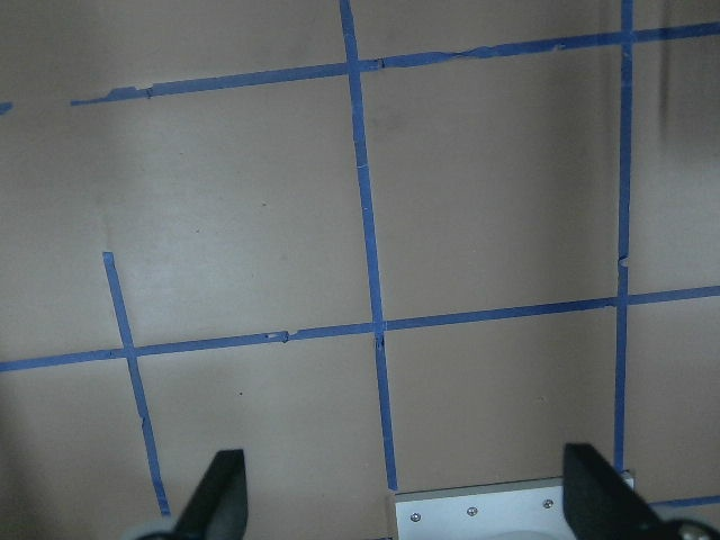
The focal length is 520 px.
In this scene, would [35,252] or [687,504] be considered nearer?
[35,252]

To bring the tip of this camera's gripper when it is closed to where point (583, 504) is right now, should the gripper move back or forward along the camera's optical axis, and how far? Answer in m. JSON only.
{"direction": "back", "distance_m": 0.029}

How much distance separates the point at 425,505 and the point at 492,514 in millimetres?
73

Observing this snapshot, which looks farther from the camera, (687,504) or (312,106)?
(687,504)

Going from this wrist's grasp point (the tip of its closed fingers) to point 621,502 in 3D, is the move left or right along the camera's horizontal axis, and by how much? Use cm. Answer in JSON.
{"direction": "right", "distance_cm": 4.4}

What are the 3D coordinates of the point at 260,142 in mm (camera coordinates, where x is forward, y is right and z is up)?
(470, -91, 115)

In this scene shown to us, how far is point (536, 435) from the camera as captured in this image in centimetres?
54.8

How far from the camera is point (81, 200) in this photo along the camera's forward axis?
481mm

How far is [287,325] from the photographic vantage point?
20.22 inches

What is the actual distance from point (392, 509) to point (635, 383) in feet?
0.942

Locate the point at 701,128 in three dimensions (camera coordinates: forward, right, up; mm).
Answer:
(470, 306, 128)

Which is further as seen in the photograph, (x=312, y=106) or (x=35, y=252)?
(x=35, y=252)

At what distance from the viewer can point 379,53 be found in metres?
0.452

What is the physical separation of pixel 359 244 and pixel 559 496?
1.136ft

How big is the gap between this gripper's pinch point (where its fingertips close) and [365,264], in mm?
345

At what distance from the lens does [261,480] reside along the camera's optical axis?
55.8 cm

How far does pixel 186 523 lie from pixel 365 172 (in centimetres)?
39.5

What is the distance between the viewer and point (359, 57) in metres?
0.453

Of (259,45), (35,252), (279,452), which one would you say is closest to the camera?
(259,45)

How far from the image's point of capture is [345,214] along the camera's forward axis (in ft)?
1.598

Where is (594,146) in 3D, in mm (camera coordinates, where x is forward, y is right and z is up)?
(474, 210, 112)

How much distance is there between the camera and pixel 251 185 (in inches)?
18.86

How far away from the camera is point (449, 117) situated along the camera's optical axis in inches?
18.34

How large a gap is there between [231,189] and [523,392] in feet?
1.154

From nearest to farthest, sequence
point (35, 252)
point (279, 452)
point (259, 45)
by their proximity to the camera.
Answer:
point (259, 45) < point (35, 252) < point (279, 452)

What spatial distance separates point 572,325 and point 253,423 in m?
0.337

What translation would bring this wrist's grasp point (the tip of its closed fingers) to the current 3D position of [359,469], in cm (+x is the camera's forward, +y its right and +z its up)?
(39.6, -1.5, -15.4)
